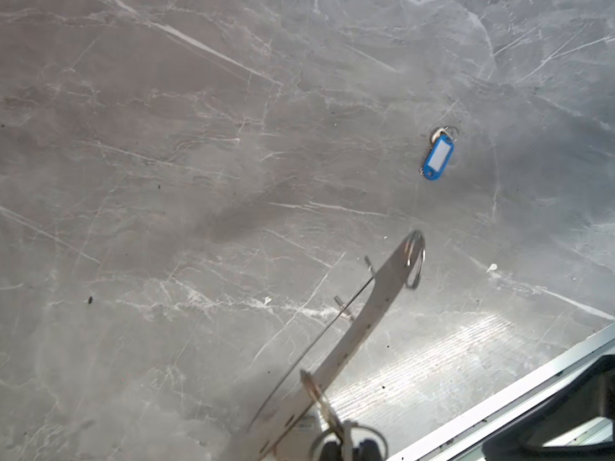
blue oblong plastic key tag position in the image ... column 437, row 158
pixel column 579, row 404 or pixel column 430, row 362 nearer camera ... pixel column 579, row 404
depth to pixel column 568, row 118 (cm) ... 41.0
